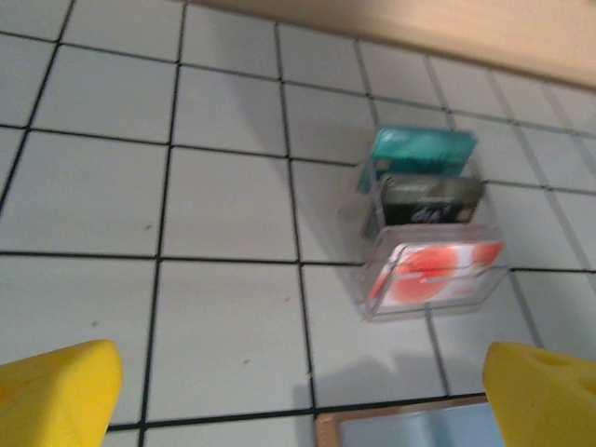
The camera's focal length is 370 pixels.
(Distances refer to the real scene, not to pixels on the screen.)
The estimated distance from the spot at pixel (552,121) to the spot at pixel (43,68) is 0.580 metres.
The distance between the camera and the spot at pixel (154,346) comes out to 0.221 metres.
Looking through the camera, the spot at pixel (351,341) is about 0.257 metres away.
